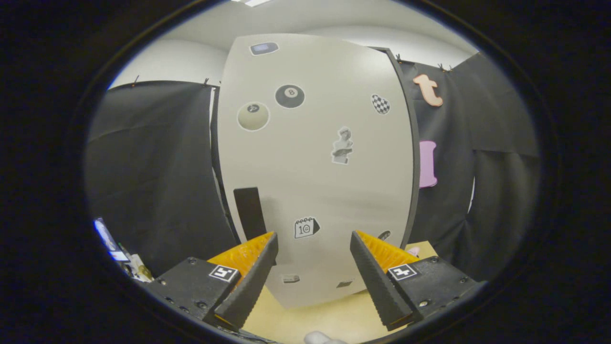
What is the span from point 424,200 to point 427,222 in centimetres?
19.6

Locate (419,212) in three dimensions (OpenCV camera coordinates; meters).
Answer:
(0.714, 0.290, 0.783)

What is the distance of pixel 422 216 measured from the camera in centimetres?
77.7

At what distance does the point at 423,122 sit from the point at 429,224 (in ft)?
2.553

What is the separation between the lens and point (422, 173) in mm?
745

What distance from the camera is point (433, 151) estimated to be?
0.695 meters

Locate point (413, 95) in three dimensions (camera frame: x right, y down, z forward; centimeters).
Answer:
(65.0, -55.9, 66.9)

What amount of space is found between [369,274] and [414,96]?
1058mm

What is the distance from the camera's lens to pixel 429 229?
757 mm

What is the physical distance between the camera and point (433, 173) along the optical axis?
71.4 centimetres

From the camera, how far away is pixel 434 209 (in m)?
0.737

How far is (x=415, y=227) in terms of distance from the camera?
80.0 cm

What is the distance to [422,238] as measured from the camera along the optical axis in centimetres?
78.3

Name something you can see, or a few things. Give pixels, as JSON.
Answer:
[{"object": "closed shoe cabinet door", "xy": [315, 157]}]
